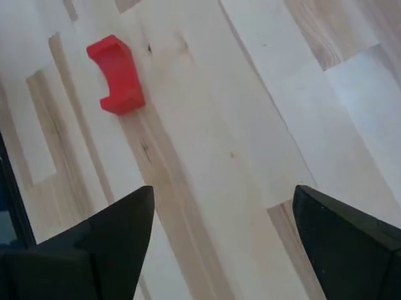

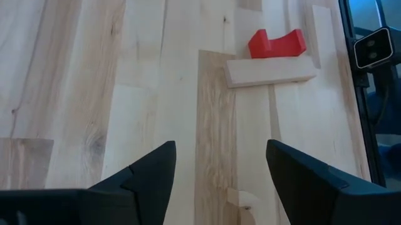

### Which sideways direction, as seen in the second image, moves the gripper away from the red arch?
left

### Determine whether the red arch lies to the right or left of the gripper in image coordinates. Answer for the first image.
left

